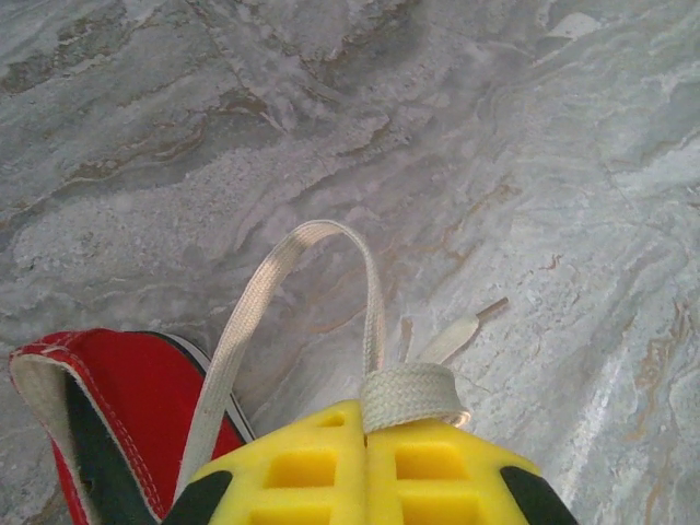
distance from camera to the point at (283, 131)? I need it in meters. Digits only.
0.259
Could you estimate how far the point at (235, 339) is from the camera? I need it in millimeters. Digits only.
138
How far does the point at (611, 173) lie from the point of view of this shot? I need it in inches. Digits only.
9.6
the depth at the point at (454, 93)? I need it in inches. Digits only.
10.4
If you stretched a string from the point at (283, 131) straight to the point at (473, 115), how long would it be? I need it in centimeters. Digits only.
11.5
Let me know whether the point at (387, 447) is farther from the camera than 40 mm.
yes
